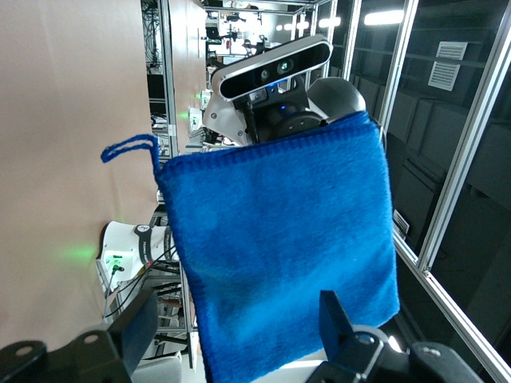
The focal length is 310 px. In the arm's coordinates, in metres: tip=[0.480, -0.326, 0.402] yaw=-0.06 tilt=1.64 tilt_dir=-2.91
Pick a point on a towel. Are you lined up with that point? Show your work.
Towel: pixel (279, 255)
Spot straight below the gripper: (238, 311)
Error right in the picture ~ 0.025 m
Error up in the picture ~ -0.030 m (measured in the arm's xy plane; from this camera angle, the point appears above the landing spot)
Picture right, in the arm's axes = (cos(yaw), sin(yaw)) = (cos(-0.06), sin(-0.06)) = (0.998, -0.060)
Picture up, in the arm's axes = (-sin(yaw), cos(yaw)) = (0.060, 0.998)
Move = error right * picture right + error up * picture up = 0.025 * (0.998, -0.060) + (-0.030) * (0.060, 0.998) = (0.023, -0.031) m
Goal = tip + move = (0.480, -0.326) + (0.023, -0.031) = (0.503, -0.357) m
Distance to move = sqrt(0.023**2 + (-0.031)**2) = 0.039 m
Lined up (within 0.02 m)? 0.039 >= 0.02, so no
